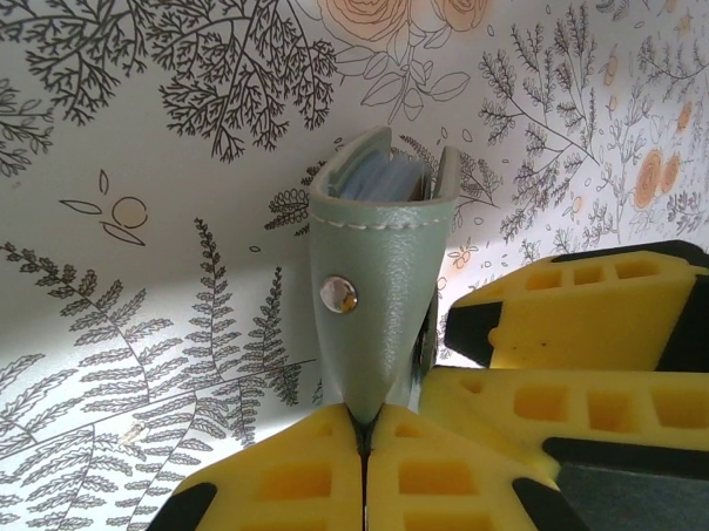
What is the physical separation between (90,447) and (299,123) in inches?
3.85

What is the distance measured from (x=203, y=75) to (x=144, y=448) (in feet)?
0.32

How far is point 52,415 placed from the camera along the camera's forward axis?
4.09 inches

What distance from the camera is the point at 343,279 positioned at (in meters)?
0.07

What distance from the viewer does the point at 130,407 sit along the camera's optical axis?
11.6 cm

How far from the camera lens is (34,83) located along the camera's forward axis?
0.09m

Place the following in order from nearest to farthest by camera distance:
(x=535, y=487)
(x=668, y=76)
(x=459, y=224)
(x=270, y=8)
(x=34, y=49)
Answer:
(x=535, y=487), (x=34, y=49), (x=270, y=8), (x=459, y=224), (x=668, y=76)

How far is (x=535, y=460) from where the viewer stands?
0.08 metres

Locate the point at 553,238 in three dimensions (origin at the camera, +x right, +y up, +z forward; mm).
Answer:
(103, 14, 236)

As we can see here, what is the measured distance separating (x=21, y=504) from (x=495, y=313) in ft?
0.42

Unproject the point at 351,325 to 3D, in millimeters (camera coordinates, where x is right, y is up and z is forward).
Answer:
(-1, -10, 76)

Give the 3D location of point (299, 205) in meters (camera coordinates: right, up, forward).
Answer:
(-0.016, 0.017, 0.131)

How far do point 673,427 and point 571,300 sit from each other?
44 mm

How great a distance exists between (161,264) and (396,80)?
88 mm

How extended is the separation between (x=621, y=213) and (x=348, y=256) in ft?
0.90

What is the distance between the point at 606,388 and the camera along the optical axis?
0.09 metres

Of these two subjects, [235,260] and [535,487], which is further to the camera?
[235,260]

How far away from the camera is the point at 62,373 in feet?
0.34

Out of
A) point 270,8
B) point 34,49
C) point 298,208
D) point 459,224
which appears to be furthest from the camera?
point 459,224

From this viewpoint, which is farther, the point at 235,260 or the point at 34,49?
the point at 235,260

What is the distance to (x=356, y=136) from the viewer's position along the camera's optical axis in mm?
136

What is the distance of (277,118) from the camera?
11.9 centimetres
